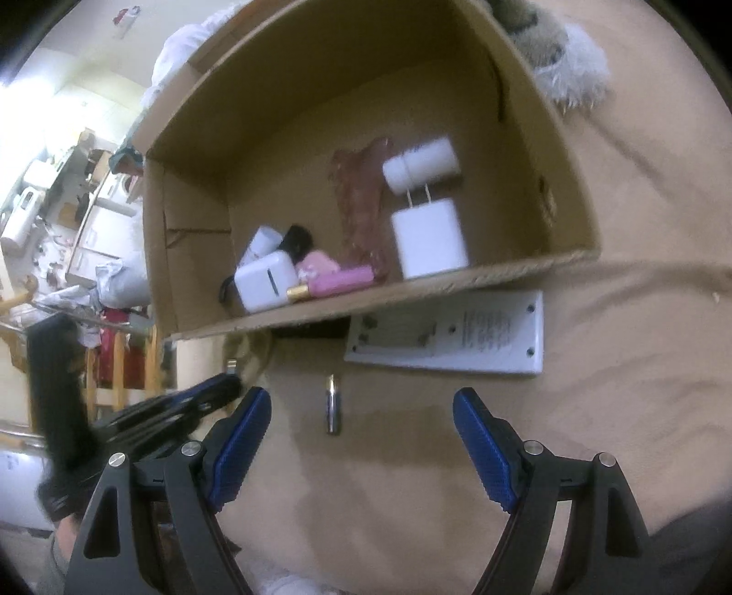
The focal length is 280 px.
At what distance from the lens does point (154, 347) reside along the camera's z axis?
3.969ft

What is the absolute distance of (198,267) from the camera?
9.09 inches

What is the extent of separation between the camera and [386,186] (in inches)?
7.15

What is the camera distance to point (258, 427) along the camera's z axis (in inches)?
3.70

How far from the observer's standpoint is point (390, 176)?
6.30 inches

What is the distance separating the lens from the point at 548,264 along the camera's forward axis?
0.249ft

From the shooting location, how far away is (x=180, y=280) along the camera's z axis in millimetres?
212

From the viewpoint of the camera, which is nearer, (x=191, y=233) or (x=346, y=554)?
(x=346, y=554)

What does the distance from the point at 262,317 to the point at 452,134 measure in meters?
0.17

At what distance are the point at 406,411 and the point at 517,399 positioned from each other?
68 millimetres

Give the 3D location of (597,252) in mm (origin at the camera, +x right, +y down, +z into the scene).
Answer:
(70, -20, 61)

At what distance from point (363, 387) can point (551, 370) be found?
11.8 centimetres

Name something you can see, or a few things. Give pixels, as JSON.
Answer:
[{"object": "box", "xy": [412, 293]}]

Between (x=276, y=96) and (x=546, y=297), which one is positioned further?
(x=276, y=96)

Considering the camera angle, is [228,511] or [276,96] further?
[228,511]

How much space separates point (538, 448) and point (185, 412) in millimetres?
182

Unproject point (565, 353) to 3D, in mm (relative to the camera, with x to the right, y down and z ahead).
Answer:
(108, 19, 123)

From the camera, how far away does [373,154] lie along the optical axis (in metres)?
0.18
